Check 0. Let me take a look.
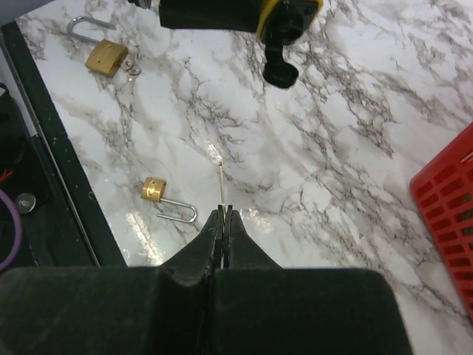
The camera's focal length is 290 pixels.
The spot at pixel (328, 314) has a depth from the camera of 3.1cm.
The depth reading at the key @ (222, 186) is 38.9cm.
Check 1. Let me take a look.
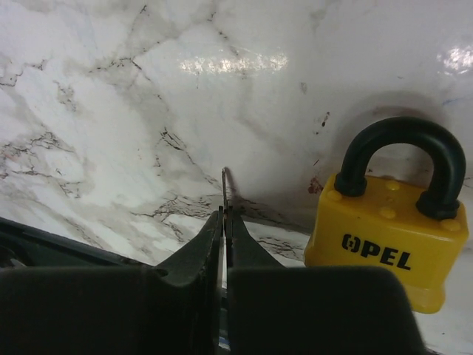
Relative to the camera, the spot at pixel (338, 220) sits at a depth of 9.7cm.
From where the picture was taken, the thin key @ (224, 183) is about 14.0cm away.
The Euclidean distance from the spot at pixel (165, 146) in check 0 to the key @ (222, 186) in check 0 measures 10.3cm.
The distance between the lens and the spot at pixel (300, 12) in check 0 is 15.3cm.
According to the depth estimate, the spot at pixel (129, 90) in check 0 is 44.8cm from the camera.
